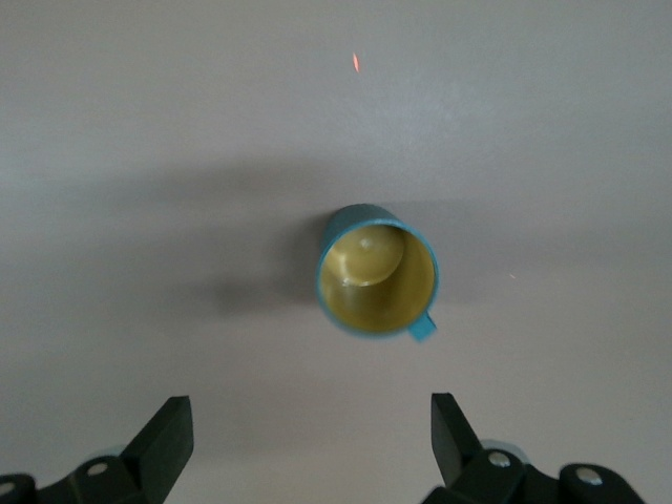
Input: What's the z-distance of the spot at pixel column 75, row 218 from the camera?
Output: Approximately 34.4 cm
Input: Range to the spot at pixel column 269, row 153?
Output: Approximately 33.6 cm
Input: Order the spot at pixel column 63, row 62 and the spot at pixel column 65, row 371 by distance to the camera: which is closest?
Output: The spot at pixel column 63, row 62
